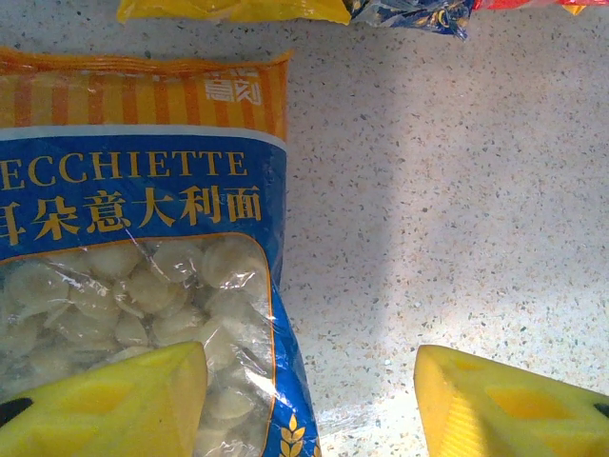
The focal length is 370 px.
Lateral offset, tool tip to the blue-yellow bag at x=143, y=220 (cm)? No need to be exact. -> 7 cm left
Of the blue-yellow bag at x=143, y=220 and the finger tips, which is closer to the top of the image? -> the blue-yellow bag at x=143, y=220
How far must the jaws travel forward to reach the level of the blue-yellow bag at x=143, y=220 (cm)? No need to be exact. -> 6 cm
